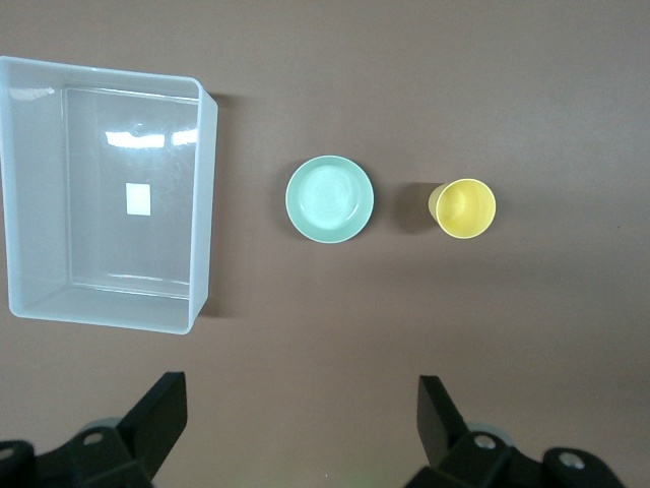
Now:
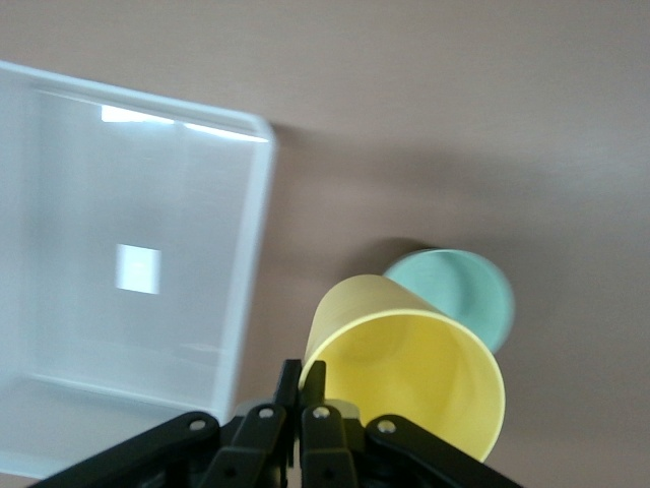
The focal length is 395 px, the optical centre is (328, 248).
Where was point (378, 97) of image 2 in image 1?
[277, 68]
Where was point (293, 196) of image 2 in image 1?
[232, 138]
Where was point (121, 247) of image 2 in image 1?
[125, 185]
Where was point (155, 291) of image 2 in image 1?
[151, 213]
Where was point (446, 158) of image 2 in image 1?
[326, 102]
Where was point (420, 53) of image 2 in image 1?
[299, 38]
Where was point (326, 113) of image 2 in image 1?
[246, 82]
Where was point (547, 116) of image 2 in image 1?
[385, 68]
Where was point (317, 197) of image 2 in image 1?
[248, 137]
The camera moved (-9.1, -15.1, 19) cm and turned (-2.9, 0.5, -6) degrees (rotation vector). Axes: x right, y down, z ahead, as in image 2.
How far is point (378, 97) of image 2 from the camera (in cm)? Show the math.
In image 1: (277, 68)
Lens distortion: small
Without the rotation = (277, 68) rotated by (2.9, -0.5, 6) degrees = (293, 38)
Disparity in x = 293 − 378 = -85 px
Pixels from centre = 293 − 328 = -35 px
Depth = (focal length × move right − pixels from centre × move ahead) ÷ disparity = (395 × (-9.1) − (-35) × 19) ÷ (-85) = (-3594.5 − (-665)) ÷ (-85) = -2929.5 ÷ (-85) = 34.5 cm
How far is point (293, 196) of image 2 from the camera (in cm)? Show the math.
In image 1: (232, 138)
Lens distortion: small
Without the rotation = (232, 138) rotated by (2.9, -0.5, 6) degrees = (240, 106)
Disparity in y = 106 − 196 = -90 px
Pixels from centre = 106 − 248 = -142 px
Depth = (focal length × move down − pixels from centre × move ahead) ÷ disparity = (395 × (-15.1) − (-142) × 19) ÷ (-90) = (-5964.5 − (-2698)) ÷ (-90) = -3266.5 ÷ (-90) = 36.3 cm
